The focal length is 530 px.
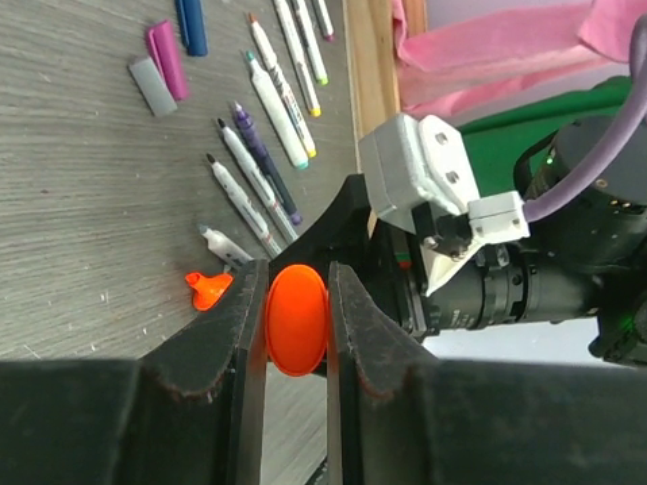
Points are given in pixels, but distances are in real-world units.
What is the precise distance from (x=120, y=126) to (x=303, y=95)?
0.236 meters

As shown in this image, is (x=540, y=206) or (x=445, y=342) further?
(x=445, y=342)

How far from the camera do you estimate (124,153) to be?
25.2 centimetres

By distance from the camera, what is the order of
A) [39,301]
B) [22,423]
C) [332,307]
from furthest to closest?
1. [39,301]
2. [332,307]
3. [22,423]

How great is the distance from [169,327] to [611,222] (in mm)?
220

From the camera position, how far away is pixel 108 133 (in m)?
0.243

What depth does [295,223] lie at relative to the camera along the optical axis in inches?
16.66

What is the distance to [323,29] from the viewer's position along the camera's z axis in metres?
0.503

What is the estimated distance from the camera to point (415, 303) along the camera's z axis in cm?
24.9

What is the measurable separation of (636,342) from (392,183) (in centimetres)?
16.2

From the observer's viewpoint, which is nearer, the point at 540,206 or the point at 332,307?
the point at 332,307

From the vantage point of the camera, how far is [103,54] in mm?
240

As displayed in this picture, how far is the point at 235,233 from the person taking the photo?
0.348 metres

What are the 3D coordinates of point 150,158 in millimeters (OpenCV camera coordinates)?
(-90, -44, 271)

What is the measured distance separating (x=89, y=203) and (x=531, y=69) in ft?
1.602

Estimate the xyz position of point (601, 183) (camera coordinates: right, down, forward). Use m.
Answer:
(0.115, -0.025, 0.221)

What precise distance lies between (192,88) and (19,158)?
0.128 metres

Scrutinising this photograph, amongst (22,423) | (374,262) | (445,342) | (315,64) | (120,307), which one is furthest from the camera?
(445,342)

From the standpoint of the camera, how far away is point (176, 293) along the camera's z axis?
0.288m

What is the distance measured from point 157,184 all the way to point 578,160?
20.3 centimetres

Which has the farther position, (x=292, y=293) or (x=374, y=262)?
(x=374, y=262)

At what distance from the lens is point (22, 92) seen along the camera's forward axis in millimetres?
199

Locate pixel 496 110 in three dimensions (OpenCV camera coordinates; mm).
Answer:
(245, -189, 752)
